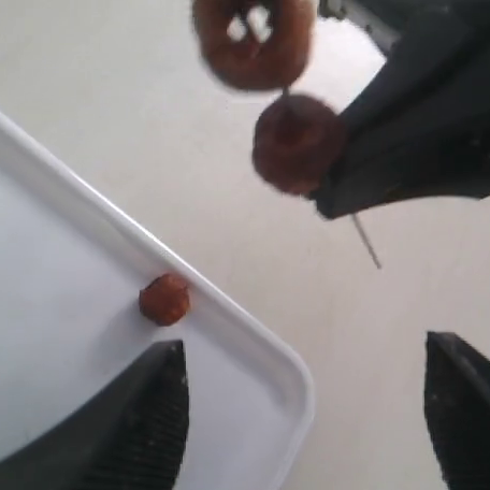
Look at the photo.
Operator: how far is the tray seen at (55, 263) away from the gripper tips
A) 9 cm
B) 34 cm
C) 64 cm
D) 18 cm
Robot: D
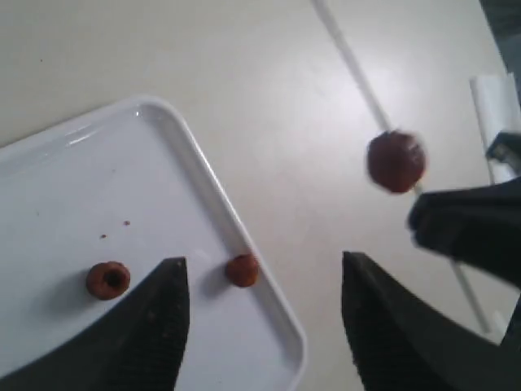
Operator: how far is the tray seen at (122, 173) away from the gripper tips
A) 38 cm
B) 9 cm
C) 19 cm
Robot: C
